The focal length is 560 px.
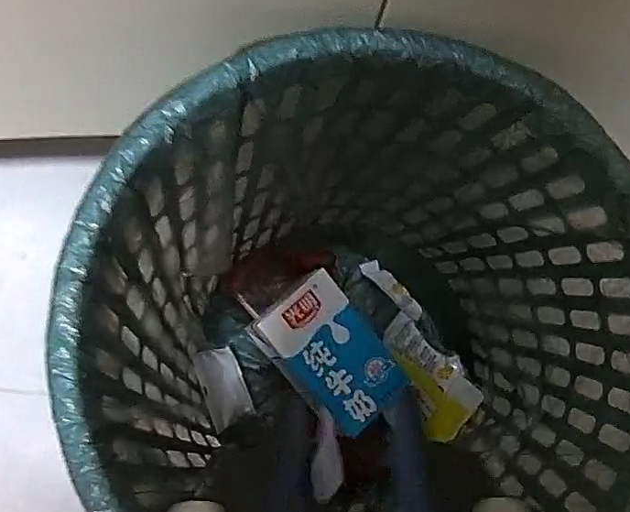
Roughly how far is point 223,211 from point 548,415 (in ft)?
0.730

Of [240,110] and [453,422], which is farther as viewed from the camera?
[453,422]

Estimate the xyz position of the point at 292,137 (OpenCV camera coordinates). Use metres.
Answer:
(-0.012, -0.061, 0.290)

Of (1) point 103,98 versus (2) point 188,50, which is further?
(1) point 103,98

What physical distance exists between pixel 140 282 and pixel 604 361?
239 mm

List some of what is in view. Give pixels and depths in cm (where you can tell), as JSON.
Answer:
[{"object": "blue-and-white milk carton", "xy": [336, 353], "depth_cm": 39.2}, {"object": "teal mesh waste basket", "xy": [368, 40]}, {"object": "yellow wrapper", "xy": [430, 380], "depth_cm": 40.9}]

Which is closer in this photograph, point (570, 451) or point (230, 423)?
point (570, 451)

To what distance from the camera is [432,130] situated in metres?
0.291

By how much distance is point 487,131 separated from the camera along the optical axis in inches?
10.75

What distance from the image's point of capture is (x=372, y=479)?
1.278 feet

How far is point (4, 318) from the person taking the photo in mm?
437

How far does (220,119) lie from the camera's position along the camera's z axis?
9.49 inches

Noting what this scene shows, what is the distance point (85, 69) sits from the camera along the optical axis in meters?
0.283

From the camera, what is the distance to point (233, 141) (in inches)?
10.36

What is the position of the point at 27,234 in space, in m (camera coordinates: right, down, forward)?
(-0.254, -0.020, 0.453)

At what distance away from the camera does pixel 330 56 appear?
0.773ft

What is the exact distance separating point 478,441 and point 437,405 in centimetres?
5.1

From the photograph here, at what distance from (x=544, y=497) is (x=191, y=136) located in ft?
0.807
